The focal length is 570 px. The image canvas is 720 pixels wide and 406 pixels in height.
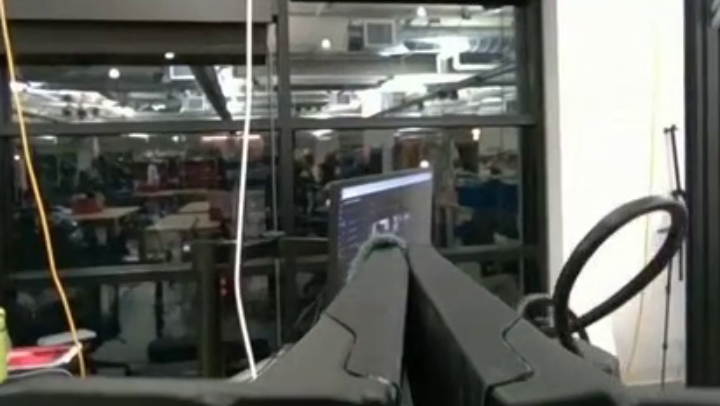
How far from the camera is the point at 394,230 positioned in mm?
988

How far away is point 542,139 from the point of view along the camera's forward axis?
2523 millimetres

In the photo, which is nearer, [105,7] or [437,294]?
[437,294]

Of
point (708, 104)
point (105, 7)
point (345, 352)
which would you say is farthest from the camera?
point (105, 7)

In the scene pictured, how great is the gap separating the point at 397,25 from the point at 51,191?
1672 millimetres

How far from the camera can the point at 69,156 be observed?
7.786 ft

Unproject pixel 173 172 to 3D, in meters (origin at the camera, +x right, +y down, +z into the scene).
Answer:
(-0.822, -0.136, 2.457)

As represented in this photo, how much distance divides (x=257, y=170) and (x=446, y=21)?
107.2 cm

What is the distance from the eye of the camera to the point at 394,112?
8.261 ft

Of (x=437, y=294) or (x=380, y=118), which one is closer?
(x=437, y=294)

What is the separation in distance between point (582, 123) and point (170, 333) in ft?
6.698

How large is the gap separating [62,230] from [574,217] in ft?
7.305

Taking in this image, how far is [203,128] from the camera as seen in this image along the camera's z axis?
239.3cm

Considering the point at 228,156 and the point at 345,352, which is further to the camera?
the point at 228,156

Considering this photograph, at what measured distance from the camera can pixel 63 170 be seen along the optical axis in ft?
7.805

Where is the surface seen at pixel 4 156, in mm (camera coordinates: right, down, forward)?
(-1413, -183, 2167)

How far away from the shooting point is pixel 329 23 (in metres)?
2.406

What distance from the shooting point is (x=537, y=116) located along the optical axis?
254.2 centimetres

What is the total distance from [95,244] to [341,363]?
2.657 metres

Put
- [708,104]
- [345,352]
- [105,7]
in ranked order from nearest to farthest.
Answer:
[345,352] → [708,104] → [105,7]

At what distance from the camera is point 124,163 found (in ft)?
7.945

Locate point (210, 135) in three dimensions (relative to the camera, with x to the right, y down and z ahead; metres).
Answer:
(-0.658, -0.296, 2.445)

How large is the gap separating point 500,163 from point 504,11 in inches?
27.14
